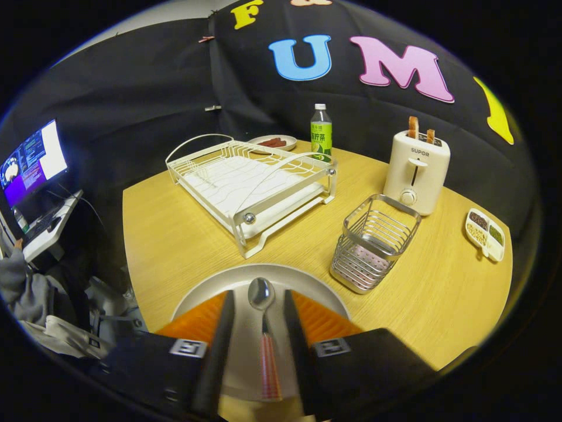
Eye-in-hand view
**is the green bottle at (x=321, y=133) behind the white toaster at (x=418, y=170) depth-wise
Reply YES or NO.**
YES

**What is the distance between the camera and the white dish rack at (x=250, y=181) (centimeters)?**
Around 47.6 cm.

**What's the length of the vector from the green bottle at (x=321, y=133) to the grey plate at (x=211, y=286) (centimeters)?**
Around 48.3 cm, point to point.

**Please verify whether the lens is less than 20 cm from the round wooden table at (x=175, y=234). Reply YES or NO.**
NO

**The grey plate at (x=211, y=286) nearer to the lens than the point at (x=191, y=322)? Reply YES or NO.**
NO

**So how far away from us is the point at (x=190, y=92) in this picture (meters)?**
About 0.790 m from the camera.

